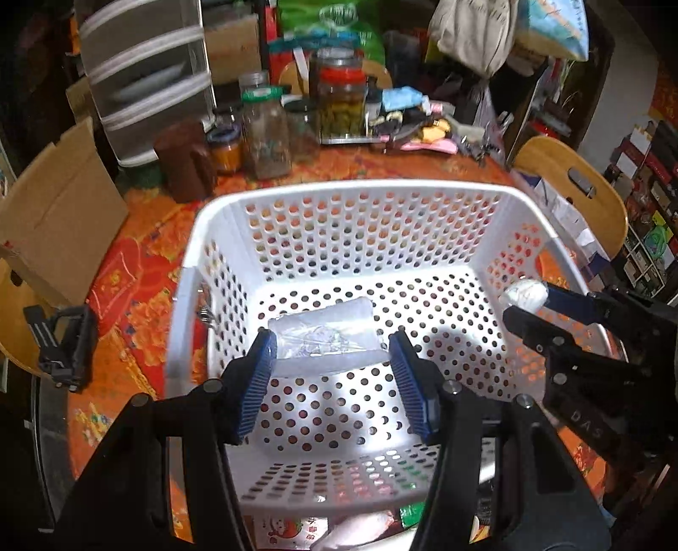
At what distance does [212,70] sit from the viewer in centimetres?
55.8

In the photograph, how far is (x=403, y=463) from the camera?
0.432 feet

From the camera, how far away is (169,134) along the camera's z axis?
304 mm

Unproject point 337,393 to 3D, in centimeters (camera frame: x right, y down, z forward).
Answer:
(0.5, 10.9, 21.1)

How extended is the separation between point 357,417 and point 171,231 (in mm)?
344

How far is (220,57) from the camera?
531 mm

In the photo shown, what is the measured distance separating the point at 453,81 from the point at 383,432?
97.6 cm

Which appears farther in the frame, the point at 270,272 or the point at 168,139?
the point at 168,139

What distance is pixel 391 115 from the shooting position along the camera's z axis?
458mm

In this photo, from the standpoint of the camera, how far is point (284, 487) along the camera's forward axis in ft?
0.344

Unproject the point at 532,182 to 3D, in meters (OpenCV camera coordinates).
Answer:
(0.522, -0.223, 0.500)

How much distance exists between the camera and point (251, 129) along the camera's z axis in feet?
1.065

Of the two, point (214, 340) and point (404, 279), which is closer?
point (214, 340)

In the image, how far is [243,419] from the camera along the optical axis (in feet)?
0.219

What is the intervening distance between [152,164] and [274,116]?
0.815ft

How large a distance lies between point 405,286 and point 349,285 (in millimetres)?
61

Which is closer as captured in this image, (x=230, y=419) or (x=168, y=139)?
(x=230, y=419)
